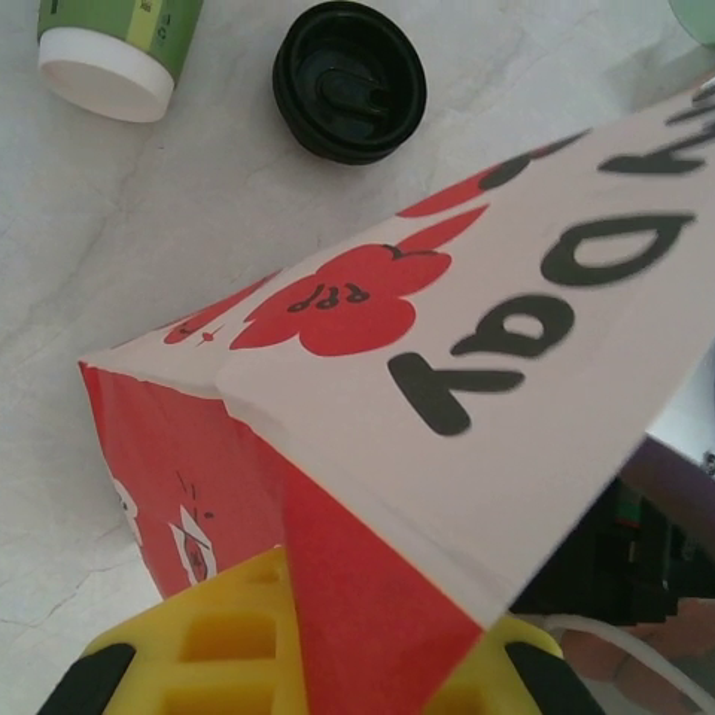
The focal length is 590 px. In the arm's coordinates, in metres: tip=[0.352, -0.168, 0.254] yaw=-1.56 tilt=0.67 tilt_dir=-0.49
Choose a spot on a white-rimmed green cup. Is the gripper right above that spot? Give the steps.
White-rimmed green cup: pixel (122, 37)
Spot straight below the gripper: (161, 475)
Gap right in the image ≈ -0.028 m
Gap up in the image ≈ 0.197 m
Image right, in the arm's axes = (cos(yaw), sin(yaw)) = (cos(-1.56), sin(-1.56)) = (0.011, -1.000)
Image up, in the arm's axes = (-sin(yaw), cos(yaw)) = (1.000, 0.011)
Move = gap right · image right + gap up · image up = -0.028 · (0.011, -1.000) + 0.197 · (1.000, 0.011) = (0.197, 0.030) m
Target = tip + move = (0.352, -0.168) + (0.197, 0.030) = (0.549, -0.138) m
Length of the move = √(0.197² + 0.030²) = 0.199 m
Lined up (within 0.02 m)? 0.199 ≥ 0.02, so no
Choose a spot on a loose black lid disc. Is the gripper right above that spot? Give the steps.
Loose black lid disc: pixel (347, 78)
Spot straight below the gripper: (161, 475)
Gap right in the image ≈ 0.100 m
Gap up in the image ≈ 0.230 m
Image right, in the arm's axes = (cos(yaw), sin(yaw)) = (cos(-1.56), sin(-1.56)) = (0.011, -1.000)
Image up, in the arm's axes = (-sin(yaw), cos(yaw)) = (1.000, 0.011)
Move = gap right · image right + gap up · image up = 0.100 · (0.011, -1.000) + 0.230 · (1.000, 0.011) = (0.231, -0.097) m
Target = tip + move = (0.352, -0.168) + (0.231, -0.097) = (0.583, -0.265) m
Length of the move = √(0.231² + (-0.097)²) = 0.251 m
Lined up (within 0.02 m)? 0.251 ≥ 0.02, so no
